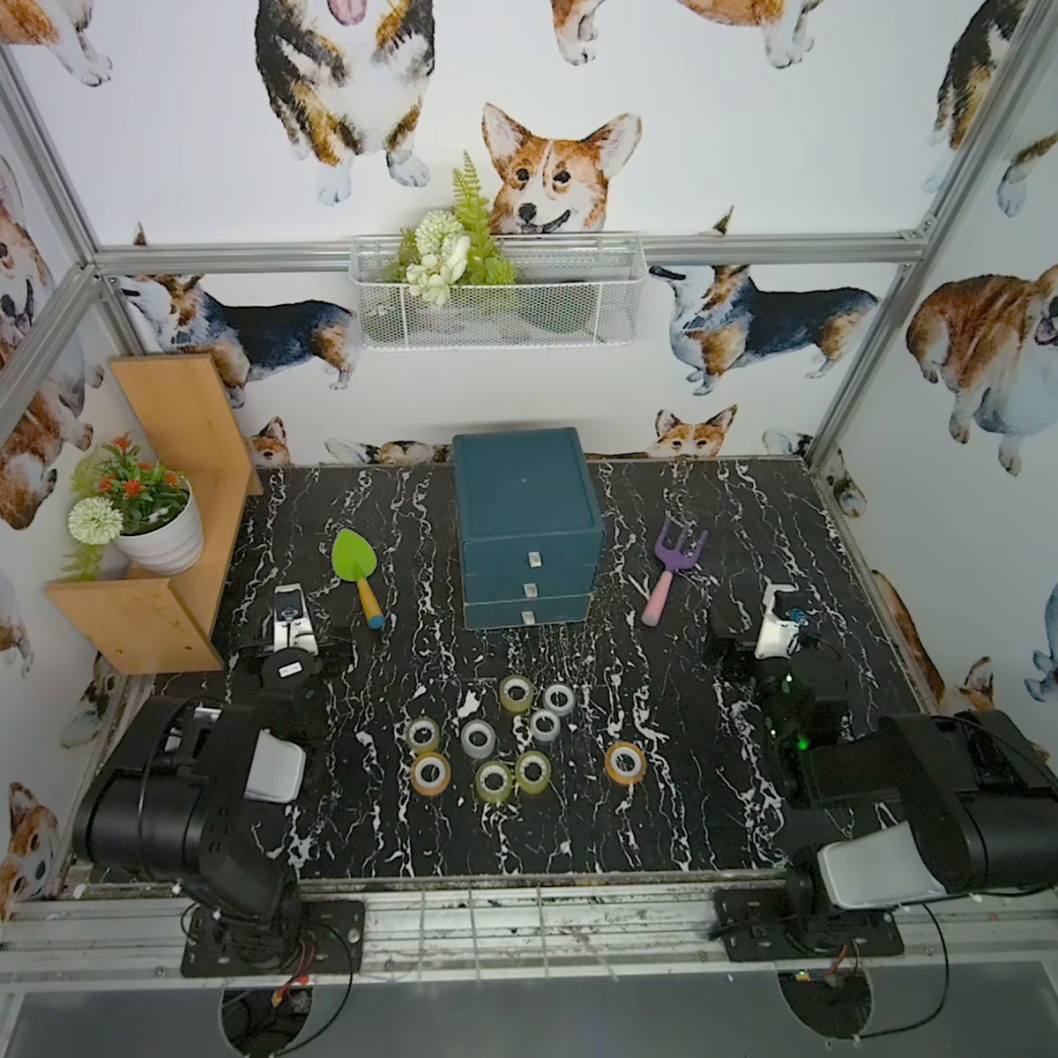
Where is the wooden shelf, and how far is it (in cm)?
(200, 428), 107.3 cm
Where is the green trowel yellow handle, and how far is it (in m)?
(353, 558), 1.100 m
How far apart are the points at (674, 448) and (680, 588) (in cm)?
32.7
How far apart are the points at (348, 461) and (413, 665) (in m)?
0.466
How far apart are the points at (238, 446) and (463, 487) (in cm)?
44.4
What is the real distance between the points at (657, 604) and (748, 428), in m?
0.434
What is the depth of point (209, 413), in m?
1.061
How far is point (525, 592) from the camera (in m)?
0.927
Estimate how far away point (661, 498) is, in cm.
119.2
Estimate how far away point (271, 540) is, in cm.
113.6
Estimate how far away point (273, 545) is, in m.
1.127
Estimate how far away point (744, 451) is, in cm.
128.5
